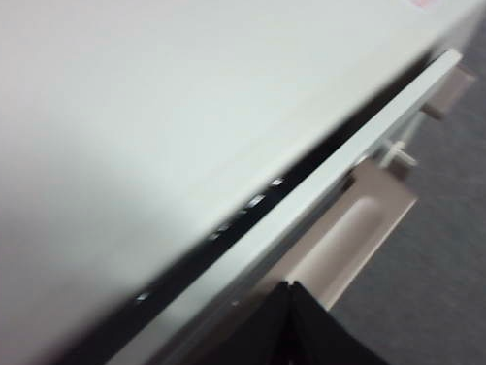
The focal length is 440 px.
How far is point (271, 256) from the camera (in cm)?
13.9
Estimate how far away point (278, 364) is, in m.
0.102
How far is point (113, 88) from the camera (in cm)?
14.8
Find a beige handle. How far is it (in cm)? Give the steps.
Location: (330, 255)
Edge pixels: (314, 224), (363, 265)
Span in pixels = √((363 - 314)² + (265 - 224)²) = 64 px
True span ≈ 2.1 cm
Depth = focal length · true span / span in pixels = 440 · 2.1 / 64 = 14.4 cm
